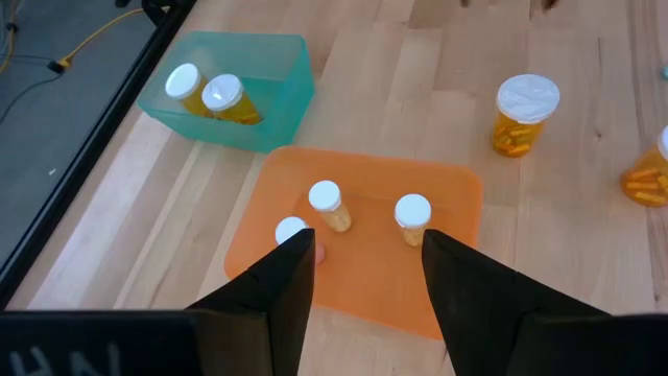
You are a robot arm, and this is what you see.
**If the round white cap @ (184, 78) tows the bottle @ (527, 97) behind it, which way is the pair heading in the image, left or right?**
left

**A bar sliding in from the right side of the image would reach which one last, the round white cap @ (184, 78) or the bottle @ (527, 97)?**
the round white cap

